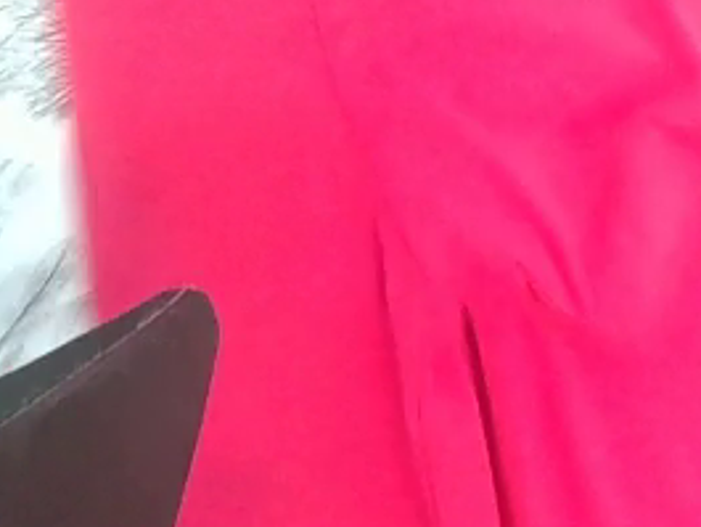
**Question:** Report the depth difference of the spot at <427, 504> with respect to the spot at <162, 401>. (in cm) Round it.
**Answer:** 15

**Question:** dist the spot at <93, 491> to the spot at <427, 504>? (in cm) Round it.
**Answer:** 18

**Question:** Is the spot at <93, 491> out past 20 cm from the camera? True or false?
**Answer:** False

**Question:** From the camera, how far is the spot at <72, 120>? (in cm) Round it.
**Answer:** 27

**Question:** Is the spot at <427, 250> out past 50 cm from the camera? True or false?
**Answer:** False

